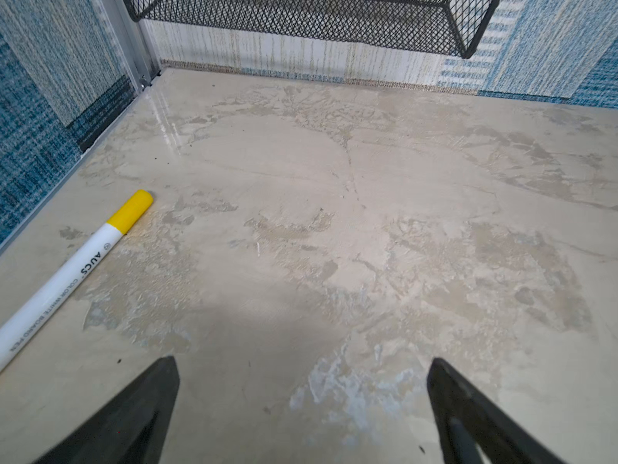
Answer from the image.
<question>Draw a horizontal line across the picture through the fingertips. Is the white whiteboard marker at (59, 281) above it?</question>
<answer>yes</answer>
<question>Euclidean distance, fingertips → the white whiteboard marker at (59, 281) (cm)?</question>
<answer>17.4cm</answer>
